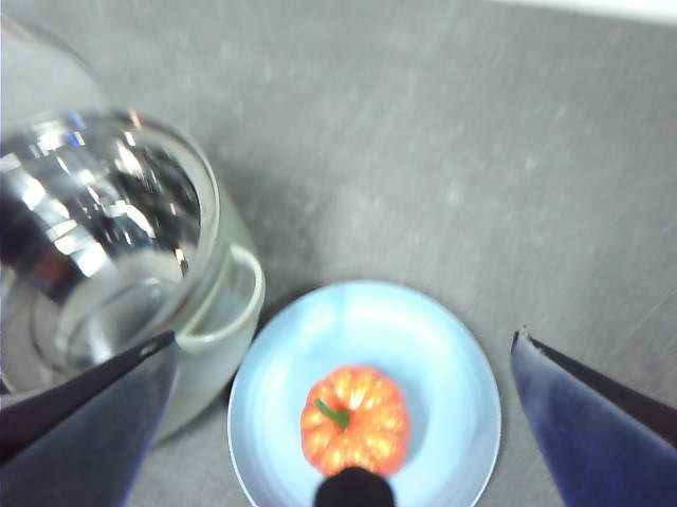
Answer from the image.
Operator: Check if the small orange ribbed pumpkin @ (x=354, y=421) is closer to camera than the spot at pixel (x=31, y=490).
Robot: No
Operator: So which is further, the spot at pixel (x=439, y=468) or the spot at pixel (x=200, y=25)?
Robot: The spot at pixel (x=200, y=25), by depth.
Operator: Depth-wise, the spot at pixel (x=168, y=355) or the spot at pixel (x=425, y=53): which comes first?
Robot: The spot at pixel (x=168, y=355), it seems.
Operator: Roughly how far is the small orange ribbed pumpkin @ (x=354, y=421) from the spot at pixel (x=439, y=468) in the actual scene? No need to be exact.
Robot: 8 centimeters
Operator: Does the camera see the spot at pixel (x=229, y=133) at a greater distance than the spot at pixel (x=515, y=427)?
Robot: Yes
